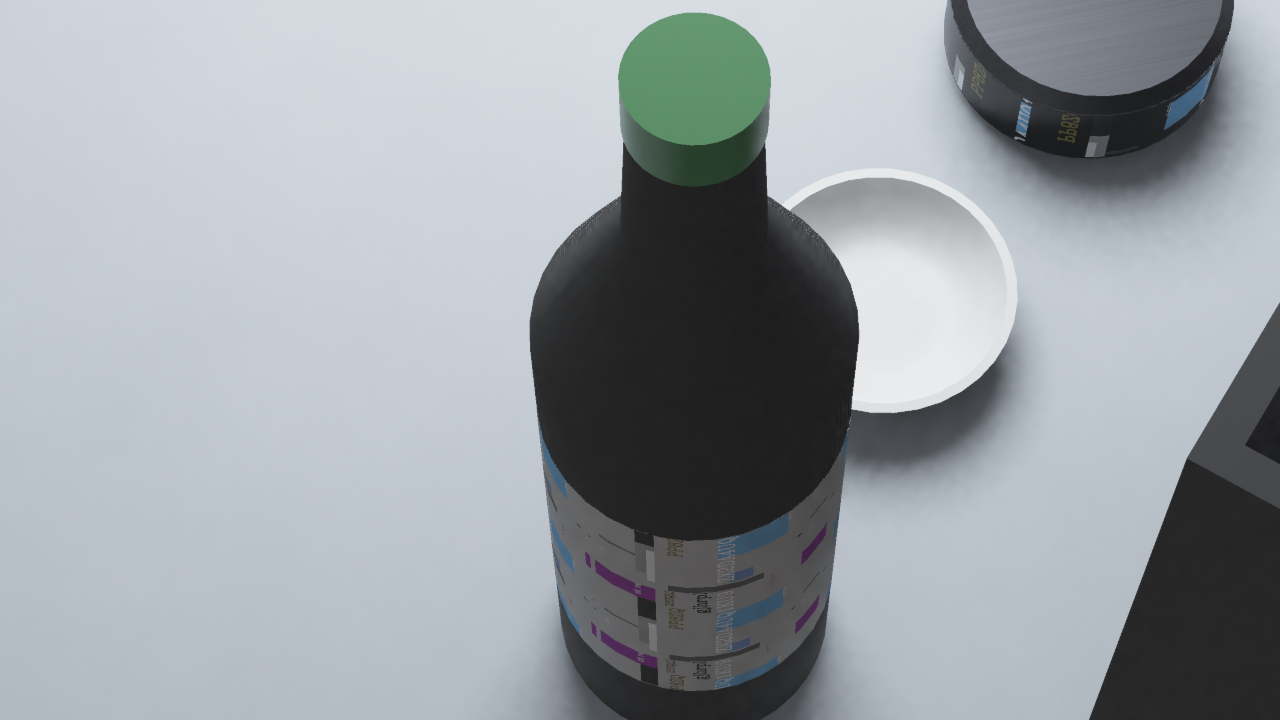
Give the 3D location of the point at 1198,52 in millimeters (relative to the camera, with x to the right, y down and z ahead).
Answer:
(165, -91, 910)

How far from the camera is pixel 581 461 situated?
0.708 metres

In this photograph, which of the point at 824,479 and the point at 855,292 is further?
the point at 855,292

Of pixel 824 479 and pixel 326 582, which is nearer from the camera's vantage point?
pixel 824 479

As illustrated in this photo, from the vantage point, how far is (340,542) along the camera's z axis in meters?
0.887

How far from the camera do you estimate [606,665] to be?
2.728 feet

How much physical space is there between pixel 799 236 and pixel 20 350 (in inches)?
12.57

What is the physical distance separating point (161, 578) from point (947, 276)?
0.247 meters

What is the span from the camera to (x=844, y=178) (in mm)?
913

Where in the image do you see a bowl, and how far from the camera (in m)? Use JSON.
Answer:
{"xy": [914, 282], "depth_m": 0.914}

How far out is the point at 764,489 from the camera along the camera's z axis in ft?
2.313

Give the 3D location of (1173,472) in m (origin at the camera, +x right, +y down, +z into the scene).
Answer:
(0.155, 0.033, 0.892)

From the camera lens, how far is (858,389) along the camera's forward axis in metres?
0.896

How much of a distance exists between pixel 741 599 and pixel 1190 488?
140 mm

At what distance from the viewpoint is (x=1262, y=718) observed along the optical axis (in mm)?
750

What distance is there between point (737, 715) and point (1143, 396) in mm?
158

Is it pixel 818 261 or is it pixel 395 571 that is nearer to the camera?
pixel 818 261

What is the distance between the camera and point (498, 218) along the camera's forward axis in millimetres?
930
